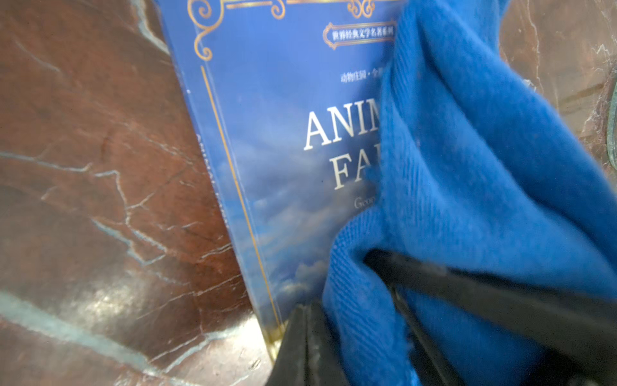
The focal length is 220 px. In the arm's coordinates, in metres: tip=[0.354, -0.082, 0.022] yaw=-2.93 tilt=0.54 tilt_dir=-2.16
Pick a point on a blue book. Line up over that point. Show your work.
Blue book: at (279, 65)
Where the gripper would land: (296, 296)
Offset right in the image ≈ -0.011 m
Offset up in the image ≈ 0.096 m
Image right, in the arm's axes = (cos(yaw), sin(yaw)) = (cos(-2.93), sin(-2.93)) = (-0.978, -0.210)
Image up, in the arm's axes = (-sin(yaw), cos(yaw)) = (0.210, -0.978)
Move = offset right × image right + offset up × image up = -0.011 × (-0.978, -0.210) + 0.096 × (0.210, -0.978) = (0.031, -0.092) m
Goal = tip + move = (0.354, -0.082) + (0.031, -0.092) = (0.385, -0.174) m
Distance to move = √(0.031² + (-0.092)²) = 0.097 m
Lined up to begin with (within 0.02 m)? 0.097 ≥ 0.02, so no
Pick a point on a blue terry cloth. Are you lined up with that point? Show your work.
Blue terry cloth: at (470, 121)
Where the gripper would land: (296, 296)
Offset right in the image ≈ 0.056 m
Offset up in the image ≈ 0.076 m
Image right, in the arm's axes = (cos(yaw), sin(yaw)) = (cos(-2.93), sin(-2.93)) = (-0.978, -0.210)
Image up, in the arm's axes = (-sin(yaw), cos(yaw)) = (0.210, -0.978)
Move = offset right × image right + offset up × image up = 0.056 × (-0.978, -0.210) + 0.076 × (0.210, -0.978) = (-0.039, -0.086) m
Goal = tip + move = (0.354, -0.082) + (-0.039, -0.086) = (0.315, -0.168) m
Distance to move = √((-0.039)² + (-0.086)²) = 0.094 m
Lined up (within 0.02 m)? 0.094 ≥ 0.02, so no
